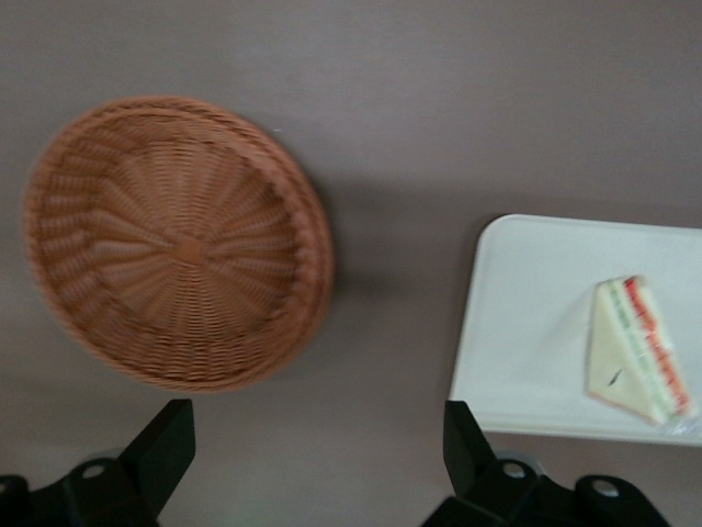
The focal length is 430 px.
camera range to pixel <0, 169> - 429 mm.
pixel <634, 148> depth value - 418 mm.
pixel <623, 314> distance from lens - 449 mm.
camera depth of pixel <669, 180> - 427 mm.
